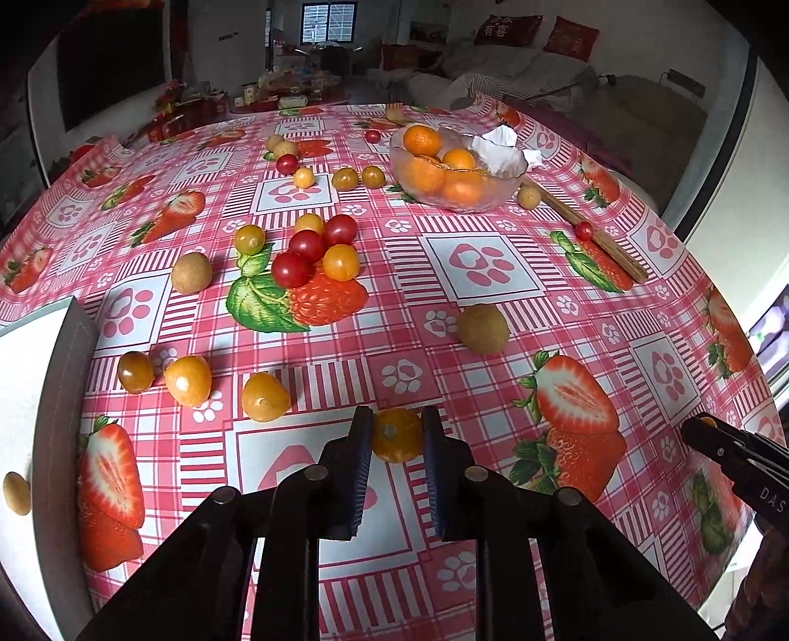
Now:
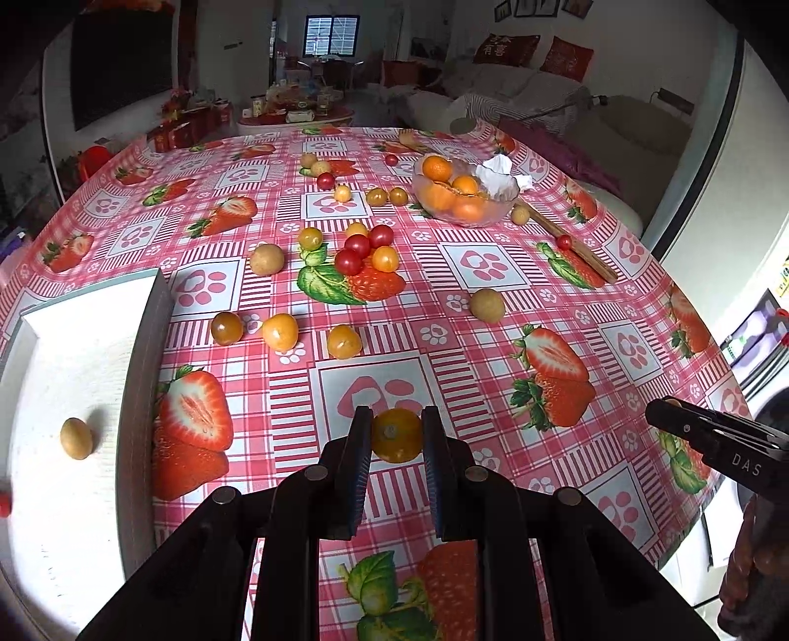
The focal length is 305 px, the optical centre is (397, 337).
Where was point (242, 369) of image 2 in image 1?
[153, 426]
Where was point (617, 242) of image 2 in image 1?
[645, 231]
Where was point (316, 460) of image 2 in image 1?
hidden
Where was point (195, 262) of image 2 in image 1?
[127, 277]
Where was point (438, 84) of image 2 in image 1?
[438, 67]
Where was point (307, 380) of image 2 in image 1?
[222, 448]
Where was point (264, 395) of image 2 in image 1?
[174, 464]
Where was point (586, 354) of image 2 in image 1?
[615, 390]
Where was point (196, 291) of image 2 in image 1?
[120, 317]
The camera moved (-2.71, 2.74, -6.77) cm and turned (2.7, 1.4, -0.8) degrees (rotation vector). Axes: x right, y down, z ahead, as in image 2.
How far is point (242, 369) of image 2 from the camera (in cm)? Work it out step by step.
Same point in image 1: (153, 426)
Lens distortion: too large to triangulate
Estimated depth ≈ 17.3 cm
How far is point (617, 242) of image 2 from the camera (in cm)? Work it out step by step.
Same point in image 1: (645, 231)
Lens distortion: too large to triangulate
Estimated depth ≈ 32.3 cm
